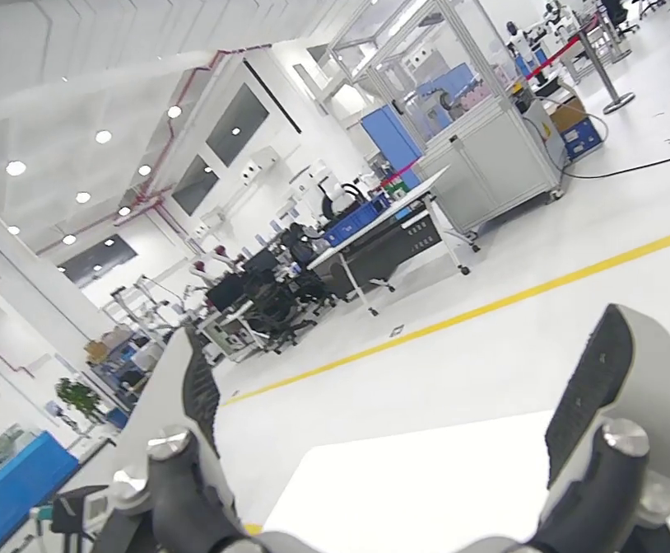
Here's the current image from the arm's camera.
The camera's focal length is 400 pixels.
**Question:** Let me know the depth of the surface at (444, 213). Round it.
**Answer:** 353 centimeters.

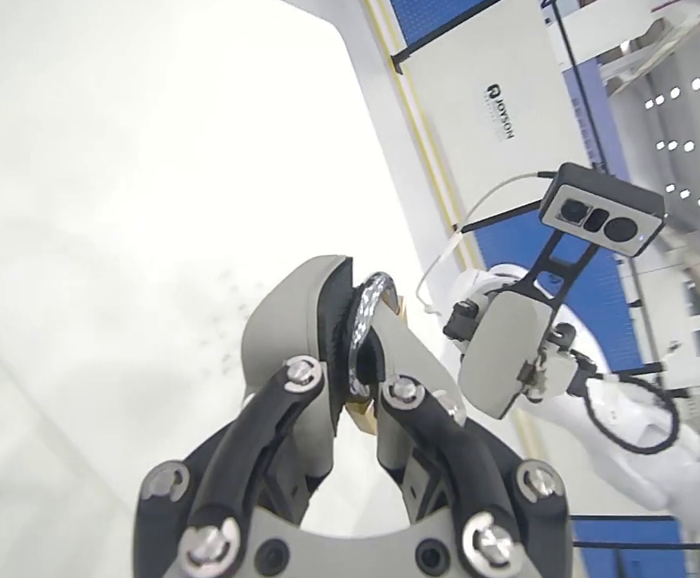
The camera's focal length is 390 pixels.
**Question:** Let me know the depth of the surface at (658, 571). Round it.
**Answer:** 343 centimeters.

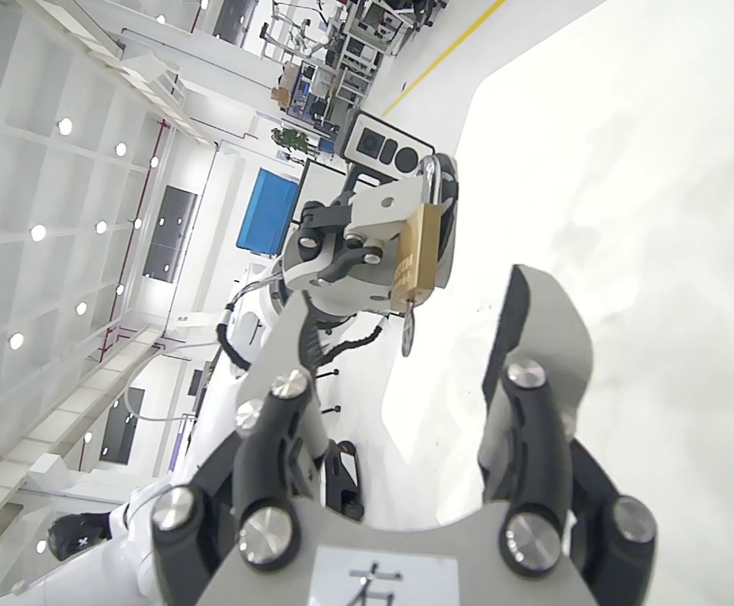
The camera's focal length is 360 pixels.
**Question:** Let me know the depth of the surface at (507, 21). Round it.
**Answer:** 211 centimeters.

